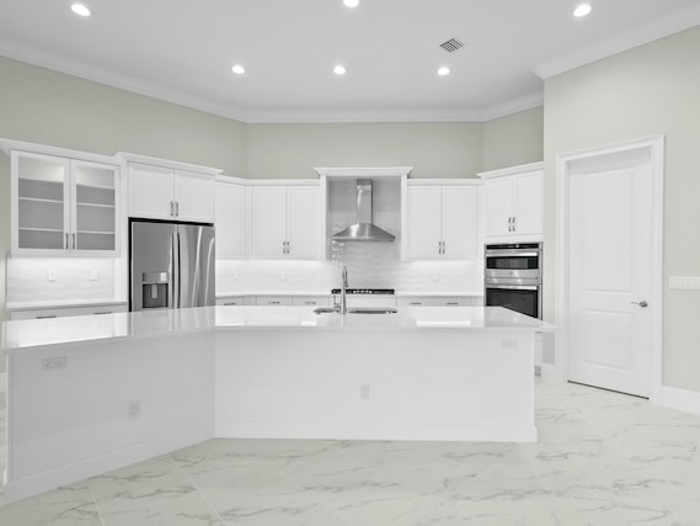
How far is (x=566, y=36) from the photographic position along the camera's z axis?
166 inches

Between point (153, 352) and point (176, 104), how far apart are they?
13.4 ft

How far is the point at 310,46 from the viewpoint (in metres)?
4.53

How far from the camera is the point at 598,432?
3246 mm

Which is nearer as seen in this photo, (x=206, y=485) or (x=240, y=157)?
(x=206, y=485)

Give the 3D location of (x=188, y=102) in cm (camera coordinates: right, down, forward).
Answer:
(-214, -213, 595)

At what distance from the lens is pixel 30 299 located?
183 inches

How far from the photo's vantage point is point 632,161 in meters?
4.19

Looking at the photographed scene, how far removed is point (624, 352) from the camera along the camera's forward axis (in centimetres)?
427

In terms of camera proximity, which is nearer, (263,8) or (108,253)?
(263,8)

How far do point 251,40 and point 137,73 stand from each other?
171 cm

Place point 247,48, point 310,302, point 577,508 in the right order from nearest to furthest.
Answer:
1. point 577,508
2. point 247,48
3. point 310,302

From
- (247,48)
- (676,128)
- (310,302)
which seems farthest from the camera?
(310,302)

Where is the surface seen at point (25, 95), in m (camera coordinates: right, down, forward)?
(-3.36, -1.73, 4.70)

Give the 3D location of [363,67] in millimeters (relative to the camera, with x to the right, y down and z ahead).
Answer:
(156, -2206, 4978)

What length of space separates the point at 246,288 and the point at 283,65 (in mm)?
3078

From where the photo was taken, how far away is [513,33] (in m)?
4.18

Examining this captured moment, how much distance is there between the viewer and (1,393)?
175 inches

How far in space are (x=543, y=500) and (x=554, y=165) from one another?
359 centimetres

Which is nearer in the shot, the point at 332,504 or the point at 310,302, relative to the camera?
the point at 332,504

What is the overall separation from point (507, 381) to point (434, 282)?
325 cm

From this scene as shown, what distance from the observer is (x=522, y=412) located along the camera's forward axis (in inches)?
122

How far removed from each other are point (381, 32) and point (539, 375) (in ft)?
13.1
